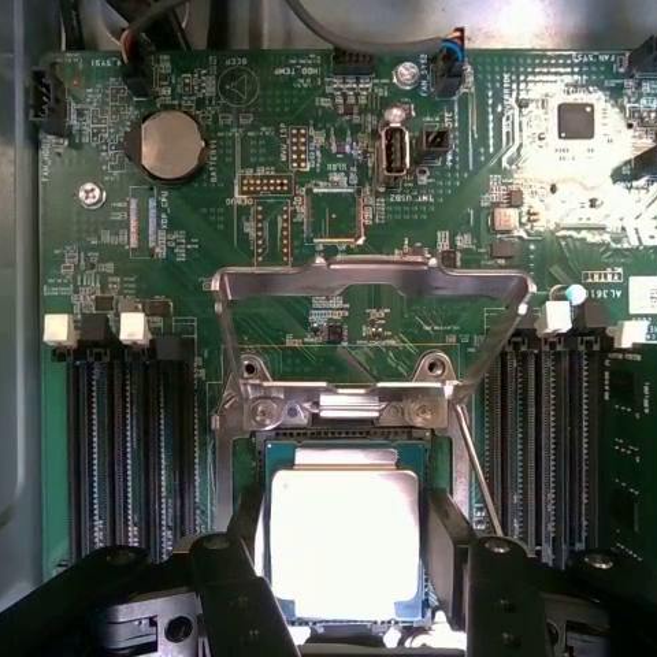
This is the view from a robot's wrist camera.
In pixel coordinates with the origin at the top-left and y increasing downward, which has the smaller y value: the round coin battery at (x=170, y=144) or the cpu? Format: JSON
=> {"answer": "the round coin battery"}
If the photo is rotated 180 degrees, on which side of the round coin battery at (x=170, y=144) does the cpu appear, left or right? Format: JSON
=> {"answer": "left"}
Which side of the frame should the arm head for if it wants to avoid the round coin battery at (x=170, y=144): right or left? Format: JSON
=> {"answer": "right"}
